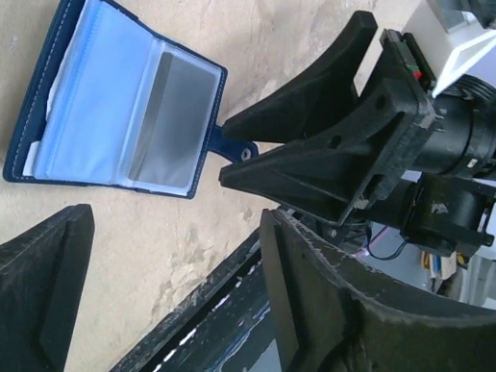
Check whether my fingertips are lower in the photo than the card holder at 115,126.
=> yes
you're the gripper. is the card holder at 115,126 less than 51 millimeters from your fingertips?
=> no
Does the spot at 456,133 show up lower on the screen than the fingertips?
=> no
